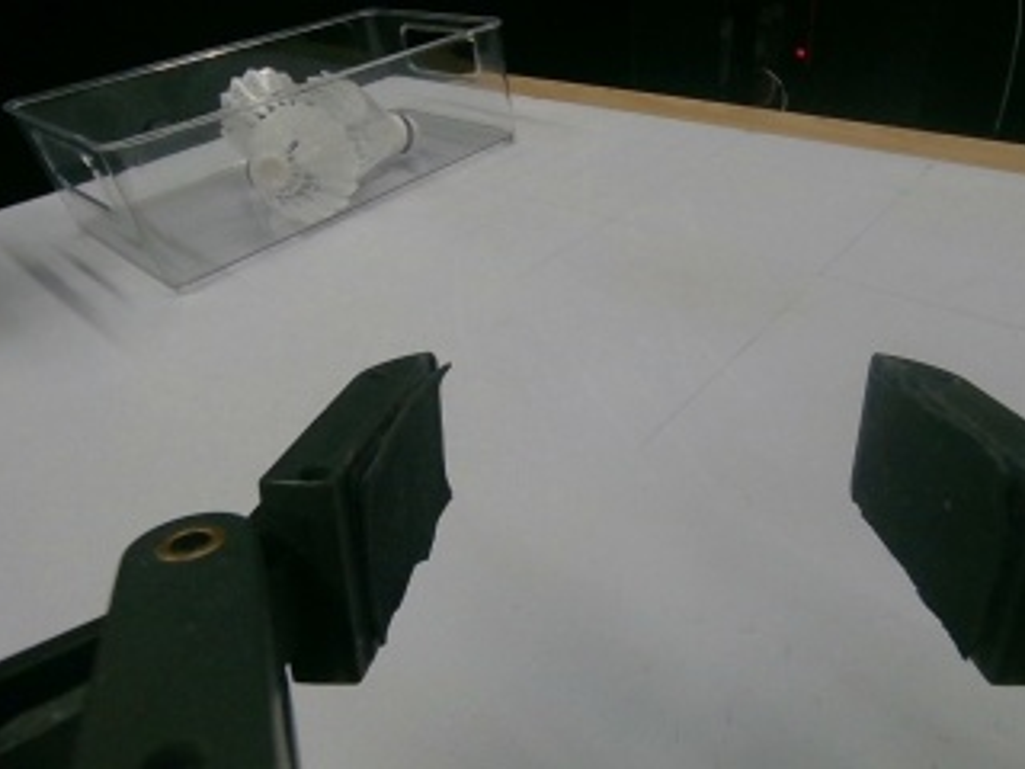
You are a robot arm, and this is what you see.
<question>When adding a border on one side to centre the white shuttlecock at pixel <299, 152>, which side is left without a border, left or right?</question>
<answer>right</answer>
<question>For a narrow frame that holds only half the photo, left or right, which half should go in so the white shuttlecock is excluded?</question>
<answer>right</answer>
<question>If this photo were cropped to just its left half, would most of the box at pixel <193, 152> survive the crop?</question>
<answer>yes</answer>
